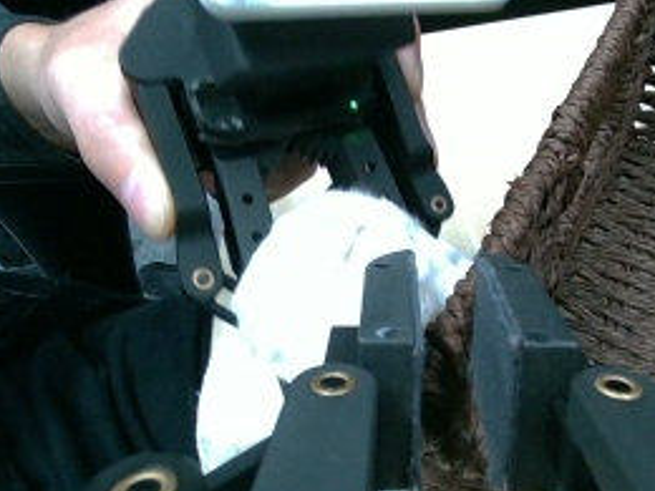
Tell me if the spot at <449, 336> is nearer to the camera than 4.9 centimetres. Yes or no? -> No
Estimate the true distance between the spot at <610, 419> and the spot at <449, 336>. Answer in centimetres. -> 4.4 centimetres
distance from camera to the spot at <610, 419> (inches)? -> 2.4 inches
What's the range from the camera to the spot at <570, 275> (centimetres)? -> 23.3 centimetres
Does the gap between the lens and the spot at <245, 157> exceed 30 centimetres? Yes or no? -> No
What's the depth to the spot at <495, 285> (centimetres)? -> 9.0 centimetres
